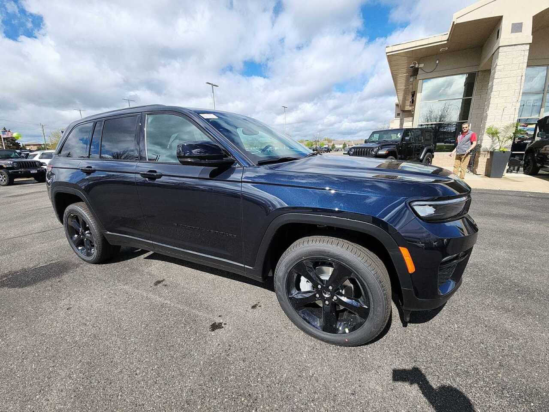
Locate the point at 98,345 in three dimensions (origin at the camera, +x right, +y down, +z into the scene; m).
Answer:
(-1.29, 1.02, 1.87)

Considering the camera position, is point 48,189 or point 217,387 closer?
point 217,387

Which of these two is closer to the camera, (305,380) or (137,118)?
(305,380)

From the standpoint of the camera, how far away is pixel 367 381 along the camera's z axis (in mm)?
1552

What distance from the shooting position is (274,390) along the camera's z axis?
1.52m

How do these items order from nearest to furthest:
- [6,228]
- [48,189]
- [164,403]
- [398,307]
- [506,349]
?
1. [164,403]
2. [506,349]
3. [398,307]
4. [48,189]
5. [6,228]

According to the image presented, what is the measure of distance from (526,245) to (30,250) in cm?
692

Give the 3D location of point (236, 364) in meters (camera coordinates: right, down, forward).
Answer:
(-0.25, 1.05, 1.69)

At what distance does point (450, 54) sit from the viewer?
40.1 ft

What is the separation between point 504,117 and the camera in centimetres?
958

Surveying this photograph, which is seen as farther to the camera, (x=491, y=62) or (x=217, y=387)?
(x=491, y=62)

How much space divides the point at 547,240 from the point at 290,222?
13.6ft

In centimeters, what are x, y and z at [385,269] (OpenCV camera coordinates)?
(72, 41, 166)

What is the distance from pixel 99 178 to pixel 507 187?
32.4 feet

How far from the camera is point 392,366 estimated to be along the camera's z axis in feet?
5.39

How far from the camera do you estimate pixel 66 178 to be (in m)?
3.02

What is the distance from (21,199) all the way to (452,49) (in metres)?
18.2

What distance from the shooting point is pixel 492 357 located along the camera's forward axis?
1676 mm

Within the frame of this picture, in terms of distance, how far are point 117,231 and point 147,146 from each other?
101 cm

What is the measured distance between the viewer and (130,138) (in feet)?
8.43

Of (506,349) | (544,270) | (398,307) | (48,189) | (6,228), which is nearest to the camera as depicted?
(506,349)

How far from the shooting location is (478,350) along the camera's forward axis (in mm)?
1736

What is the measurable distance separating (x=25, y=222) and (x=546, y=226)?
9.65 m
